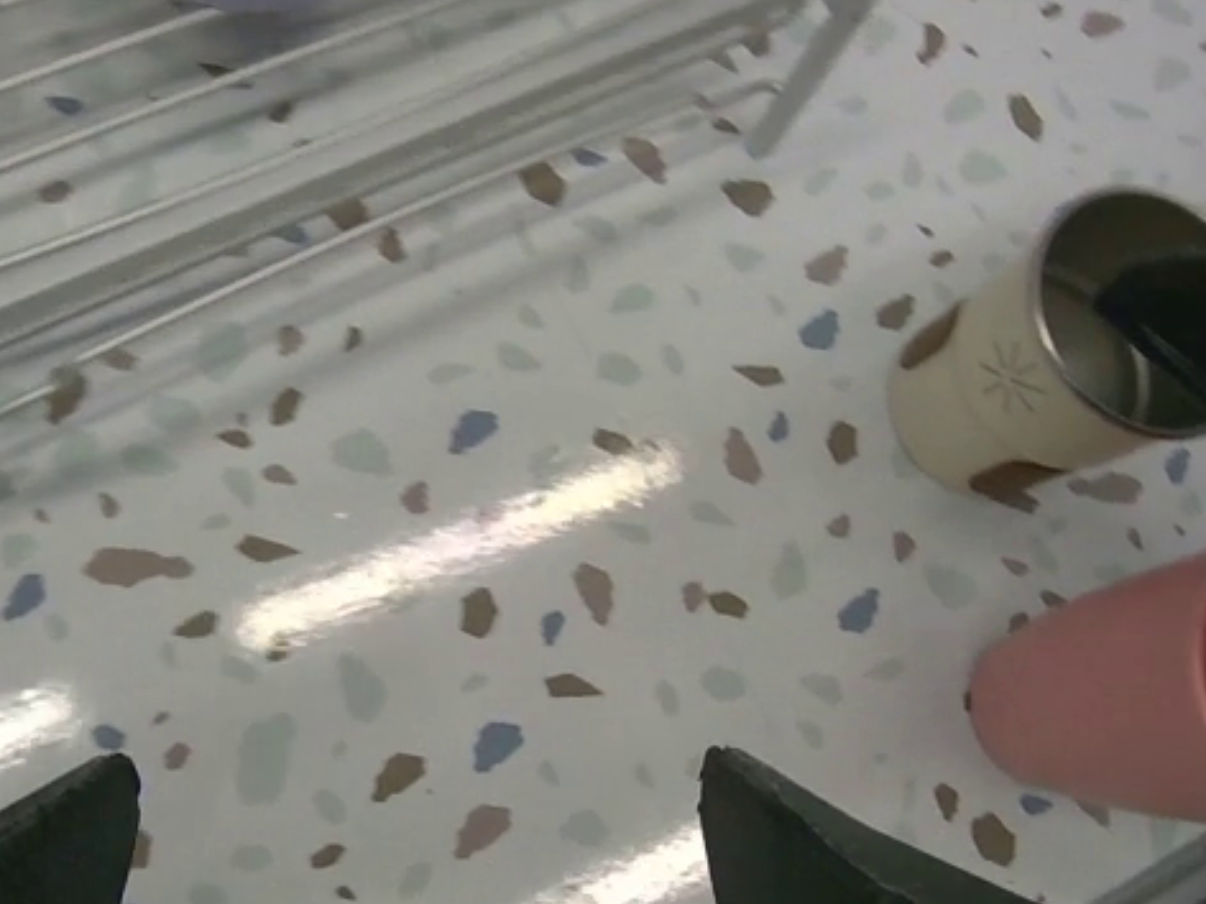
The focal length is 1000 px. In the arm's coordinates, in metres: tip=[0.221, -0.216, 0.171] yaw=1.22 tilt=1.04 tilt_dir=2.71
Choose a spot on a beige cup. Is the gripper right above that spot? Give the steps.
Beige cup: at (1018, 389)
Going straight down, the gripper lands at: (367, 785)
Gap right in the picture ≈ 0.185 m
Gap up in the picture ≈ 0.115 m
Picture right, in the arm's axes = (cos(yaw), sin(yaw)) = (cos(1.22), sin(1.22)) = (0.344, 0.939)
Picture up, in the arm's axes = (-sin(yaw), cos(yaw)) = (-0.939, 0.344)
Move = gap right · picture right + gap up · picture up = 0.185 · (0.344, 0.939) + 0.115 · (-0.939, 0.344) = (-0.044, 0.213) m
New position = tip + move = (0.221, -0.216) + (-0.044, 0.213) = (0.177, -0.003) m
Length of the move = √((-0.044)² + 0.213²) = 0.217 m
Lined up (within 0.02 m)? 0.217 ≥ 0.02, so no
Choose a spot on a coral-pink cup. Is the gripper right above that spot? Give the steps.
Coral-pink cup: at (1133, 698)
Going straight down, the gripper lands at: (367, 785)
Gap right in the picture ≈ 0.196 m
Gap up in the picture ≈ 0.021 m
Picture right, in the arm's axes = (cos(yaw), sin(yaw)) = (cos(1.22), sin(1.22)) = (0.344, 0.939)
Picture up, in the arm's axes = (-sin(yaw), cos(yaw)) = (-0.939, 0.344)
Move = gap right · picture right + gap up · picture up = 0.196 · (0.344, 0.939) + 0.021 · (-0.939, 0.344) = (0.048, 0.191) m
New position = tip + move = (0.221, -0.216) + (0.048, 0.191) = (0.269, -0.025) m
Length of the move = √(0.048² + 0.191²) = 0.197 m
Lined up (within 0.02 m)? 0.197 ≥ 0.02, so no
